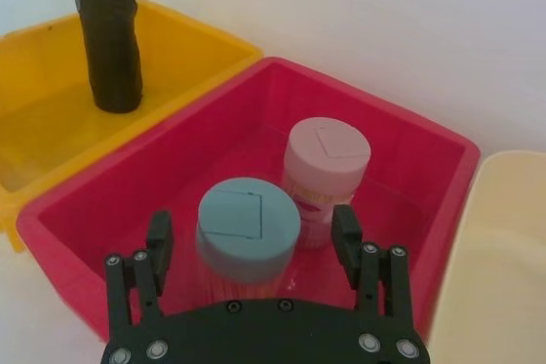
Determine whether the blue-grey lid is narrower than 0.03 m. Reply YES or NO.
NO
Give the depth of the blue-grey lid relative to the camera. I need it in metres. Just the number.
0.182
